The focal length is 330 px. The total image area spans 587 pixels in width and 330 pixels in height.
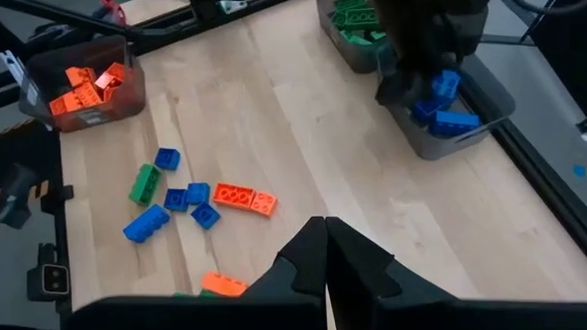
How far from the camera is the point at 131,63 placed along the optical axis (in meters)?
0.617

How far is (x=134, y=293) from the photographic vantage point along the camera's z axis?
0.492 metres

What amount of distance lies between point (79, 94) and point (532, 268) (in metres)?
0.804

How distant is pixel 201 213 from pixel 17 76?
0.444m

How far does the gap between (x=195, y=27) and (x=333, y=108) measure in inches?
14.12

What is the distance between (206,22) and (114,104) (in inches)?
10.39

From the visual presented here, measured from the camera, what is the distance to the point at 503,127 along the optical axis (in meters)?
0.524

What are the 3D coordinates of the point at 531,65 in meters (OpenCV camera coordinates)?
(1.126, -0.471, 1.539)

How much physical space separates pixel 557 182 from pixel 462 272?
0.661 feet

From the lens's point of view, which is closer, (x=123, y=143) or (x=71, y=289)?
(x=71, y=289)

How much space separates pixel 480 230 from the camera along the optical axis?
18.67 inches

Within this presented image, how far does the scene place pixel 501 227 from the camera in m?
0.472

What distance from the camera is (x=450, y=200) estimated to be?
0.498m

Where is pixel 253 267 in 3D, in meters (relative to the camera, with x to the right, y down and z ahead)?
(-0.060, 0.153, 0.488)

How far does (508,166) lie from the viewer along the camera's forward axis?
51.0cm

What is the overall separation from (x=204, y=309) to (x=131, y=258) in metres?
0.558

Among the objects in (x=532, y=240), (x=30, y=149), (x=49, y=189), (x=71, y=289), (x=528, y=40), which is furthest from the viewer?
(x=528, y=40)

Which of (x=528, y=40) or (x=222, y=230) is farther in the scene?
(x=528, y=40)

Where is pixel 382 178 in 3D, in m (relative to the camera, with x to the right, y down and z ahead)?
(0.142, 0.022, 0.526)

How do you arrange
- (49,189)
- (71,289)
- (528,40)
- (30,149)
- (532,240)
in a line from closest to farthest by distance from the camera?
(532,240) < (71,289) < (49,189) < (30,149) < (528,40)

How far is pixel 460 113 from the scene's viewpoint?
51.8 centimetres

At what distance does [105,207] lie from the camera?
22.11 inches

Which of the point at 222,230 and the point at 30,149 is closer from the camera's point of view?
the point at 222,230
